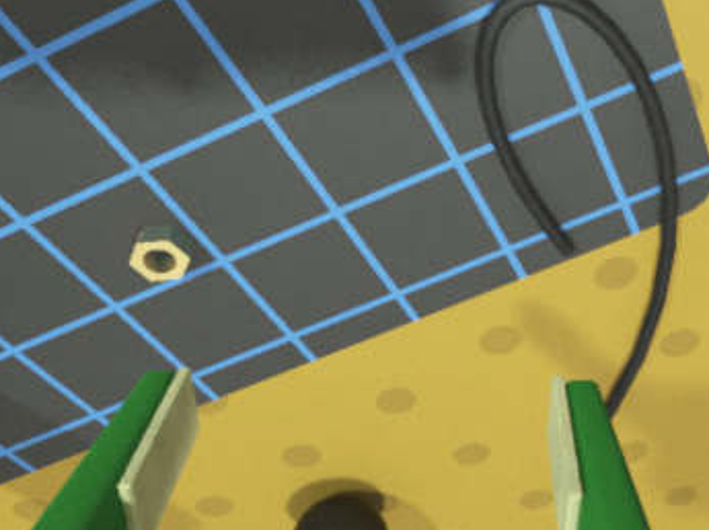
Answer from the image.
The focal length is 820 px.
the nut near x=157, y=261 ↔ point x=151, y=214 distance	0.7in.
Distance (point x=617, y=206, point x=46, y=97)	6.9in.
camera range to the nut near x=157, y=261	10.8in.
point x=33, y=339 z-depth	11.9in.
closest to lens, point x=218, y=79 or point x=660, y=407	Point x=218, y=79.
